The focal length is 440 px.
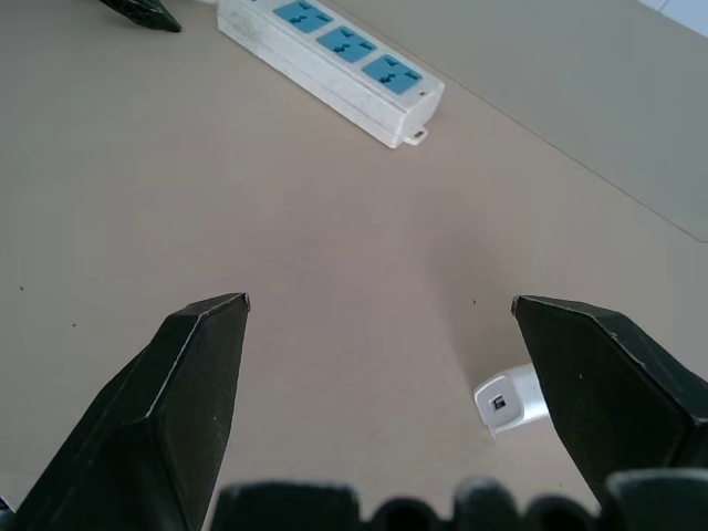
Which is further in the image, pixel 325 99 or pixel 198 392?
pixel 325 99

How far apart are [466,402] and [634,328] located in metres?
0.18

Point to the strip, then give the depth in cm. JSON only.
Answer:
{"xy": [331, 69], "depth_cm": 32.4}

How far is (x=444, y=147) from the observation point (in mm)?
355

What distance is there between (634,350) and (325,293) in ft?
0.64

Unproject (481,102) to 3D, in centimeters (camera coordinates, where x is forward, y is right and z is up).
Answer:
(40.7, 12.5, 15.3)

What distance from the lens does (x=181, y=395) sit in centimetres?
6.5

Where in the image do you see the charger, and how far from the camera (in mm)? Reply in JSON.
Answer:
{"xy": [512, 401], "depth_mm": 208}

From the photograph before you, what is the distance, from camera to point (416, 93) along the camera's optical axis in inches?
12.87

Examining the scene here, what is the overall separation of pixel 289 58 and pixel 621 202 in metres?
0.31

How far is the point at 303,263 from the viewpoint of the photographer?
26.0cm

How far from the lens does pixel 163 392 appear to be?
61mm

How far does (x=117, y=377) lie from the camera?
2.53 inches

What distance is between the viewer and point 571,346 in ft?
0.26

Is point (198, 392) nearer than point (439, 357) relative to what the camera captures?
Yes

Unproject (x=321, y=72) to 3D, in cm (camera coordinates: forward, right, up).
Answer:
(33.0, -2.0, 14.7)

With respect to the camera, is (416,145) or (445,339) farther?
(416,145)

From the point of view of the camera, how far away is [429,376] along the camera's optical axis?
9.52 inches

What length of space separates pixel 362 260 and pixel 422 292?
42 millimetres
